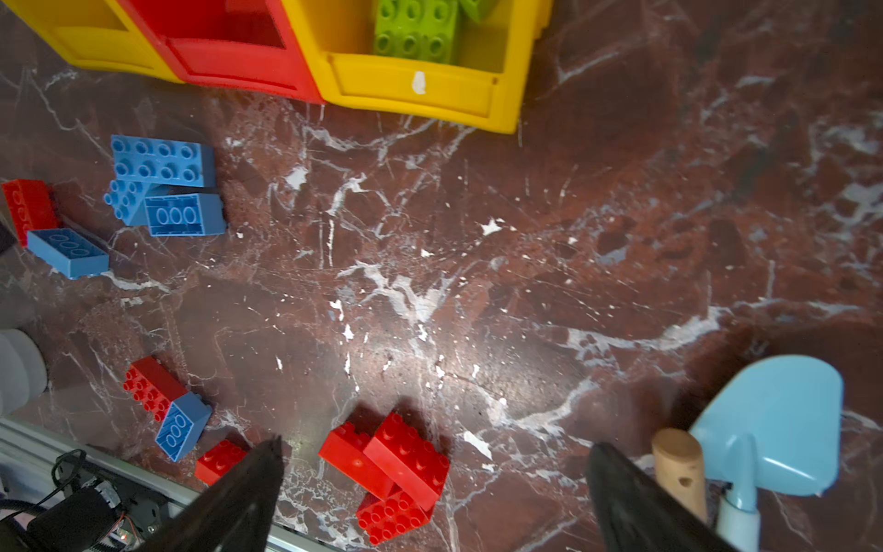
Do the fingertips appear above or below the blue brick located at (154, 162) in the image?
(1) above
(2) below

2

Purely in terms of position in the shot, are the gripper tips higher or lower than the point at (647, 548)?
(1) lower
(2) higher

2

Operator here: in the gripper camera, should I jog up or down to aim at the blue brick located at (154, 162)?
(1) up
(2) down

1

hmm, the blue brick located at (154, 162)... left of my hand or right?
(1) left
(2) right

1

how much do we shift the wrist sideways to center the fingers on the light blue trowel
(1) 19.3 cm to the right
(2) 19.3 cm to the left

1

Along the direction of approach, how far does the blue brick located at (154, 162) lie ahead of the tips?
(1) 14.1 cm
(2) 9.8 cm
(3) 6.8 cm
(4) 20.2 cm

4

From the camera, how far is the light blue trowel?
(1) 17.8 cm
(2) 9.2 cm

1

